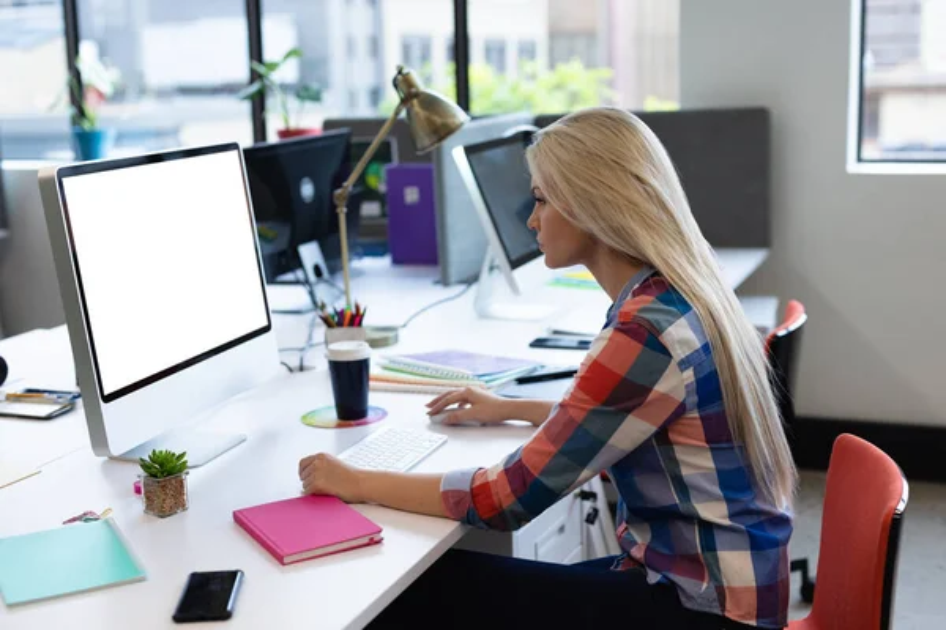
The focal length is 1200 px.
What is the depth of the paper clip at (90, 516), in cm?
163.1
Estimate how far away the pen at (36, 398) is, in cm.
221.5
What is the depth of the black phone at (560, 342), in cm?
258.1
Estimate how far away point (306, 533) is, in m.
1.55
